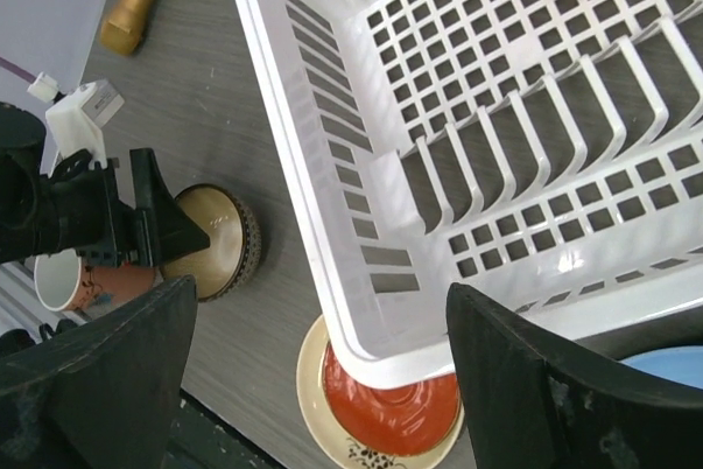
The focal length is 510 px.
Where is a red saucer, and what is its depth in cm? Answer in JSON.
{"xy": [399, 420], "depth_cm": 39.9}
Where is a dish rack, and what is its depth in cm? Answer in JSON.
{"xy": [526, 179], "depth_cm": 38.1}
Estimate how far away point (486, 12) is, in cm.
40.2
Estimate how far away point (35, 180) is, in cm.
34.3
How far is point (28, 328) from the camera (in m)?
0.696
